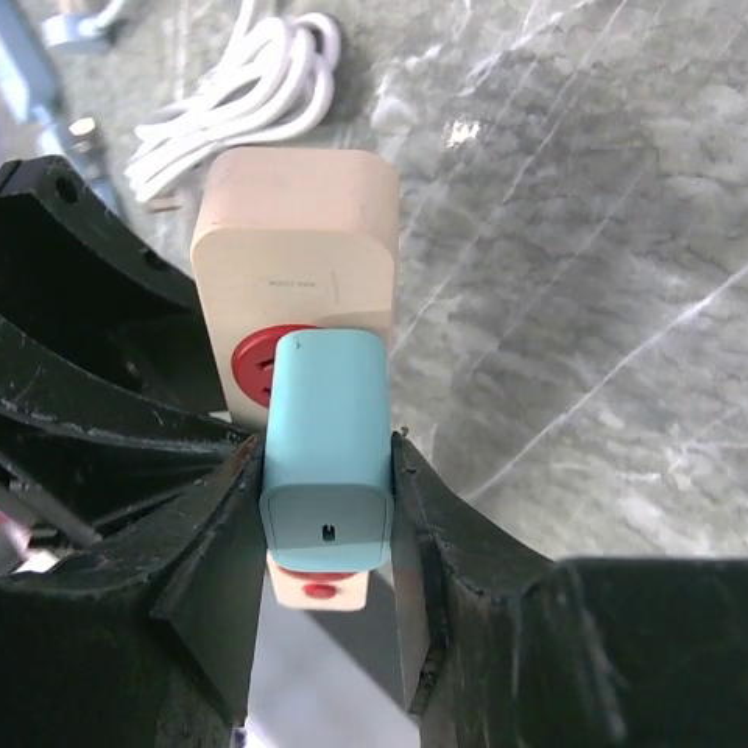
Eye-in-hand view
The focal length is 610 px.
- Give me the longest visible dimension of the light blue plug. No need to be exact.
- 6 cm
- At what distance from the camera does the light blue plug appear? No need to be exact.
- 12 cm
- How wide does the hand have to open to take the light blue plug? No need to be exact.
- 3 cm
